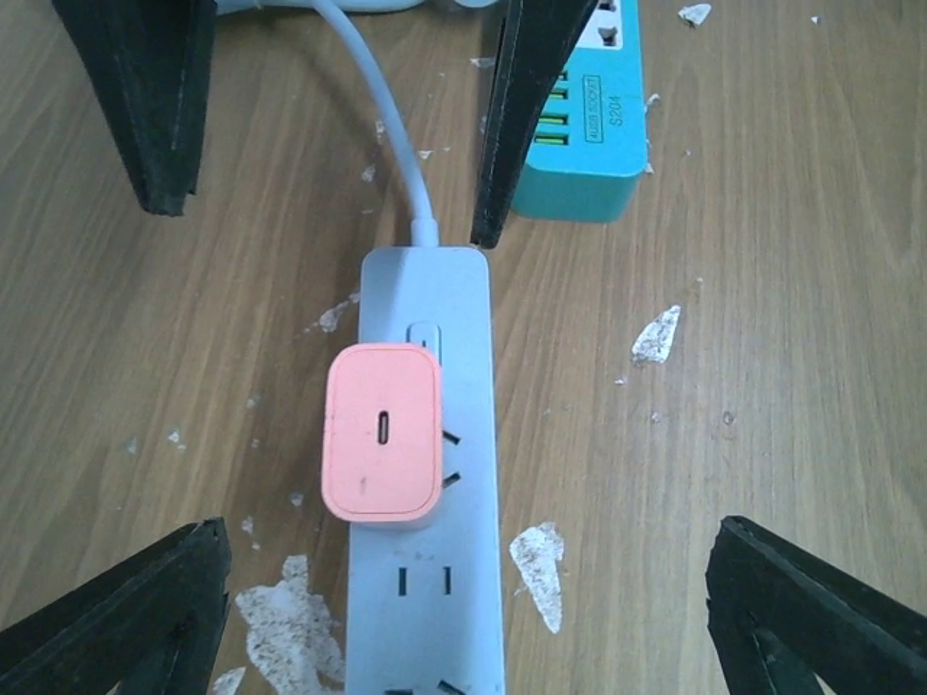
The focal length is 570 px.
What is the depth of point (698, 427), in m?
0.209
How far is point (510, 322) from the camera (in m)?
0.220
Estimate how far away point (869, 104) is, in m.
0.264
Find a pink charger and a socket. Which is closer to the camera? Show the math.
Pink charger: at (381, 445), depth ≈ 13.2 cm
Socket: at (423, 585), depth ≈ 16.2 cm
Depths: 13.2 < 16.2
Closer: pink charger
